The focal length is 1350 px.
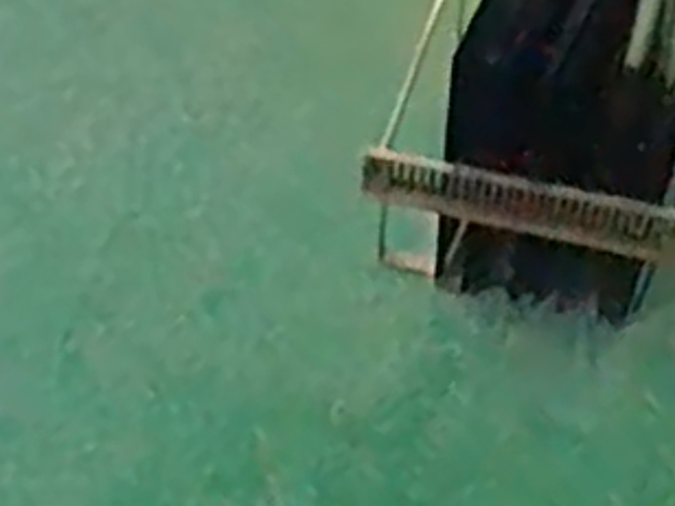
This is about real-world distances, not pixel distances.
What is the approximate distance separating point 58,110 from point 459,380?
836 millimetres

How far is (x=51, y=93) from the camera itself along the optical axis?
7.384 feet

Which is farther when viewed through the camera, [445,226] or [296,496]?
[445,226]

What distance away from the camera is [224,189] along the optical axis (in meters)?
2.088

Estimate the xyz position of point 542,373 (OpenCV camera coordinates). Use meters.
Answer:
(0.278, 0.163, 1.818)

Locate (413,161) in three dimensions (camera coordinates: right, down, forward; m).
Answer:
(0.098, -0.119, 1.753)

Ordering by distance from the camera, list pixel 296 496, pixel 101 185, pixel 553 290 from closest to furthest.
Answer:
pixel 296 496 → pixel 553 290 → pixel 101 185

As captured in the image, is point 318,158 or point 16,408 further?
point 318,158

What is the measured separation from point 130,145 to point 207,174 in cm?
13.9

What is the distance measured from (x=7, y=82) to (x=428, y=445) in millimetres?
976

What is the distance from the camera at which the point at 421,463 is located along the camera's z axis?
173.7 cm

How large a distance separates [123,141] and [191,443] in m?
0.587

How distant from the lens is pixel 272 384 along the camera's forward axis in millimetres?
1839

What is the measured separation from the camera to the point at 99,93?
88.85 inches

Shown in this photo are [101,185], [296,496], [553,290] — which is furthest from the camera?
[101,185]

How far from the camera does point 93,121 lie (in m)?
2.198

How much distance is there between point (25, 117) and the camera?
2.199m

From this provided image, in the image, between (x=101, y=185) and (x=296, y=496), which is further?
(x=101, y=185)

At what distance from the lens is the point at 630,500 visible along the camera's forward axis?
166.0cm

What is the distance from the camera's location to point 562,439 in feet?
5.713

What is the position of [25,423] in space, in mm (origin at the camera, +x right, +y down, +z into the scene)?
(-409, 225, 1815)

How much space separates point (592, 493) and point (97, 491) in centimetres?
62.2

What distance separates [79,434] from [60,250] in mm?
346
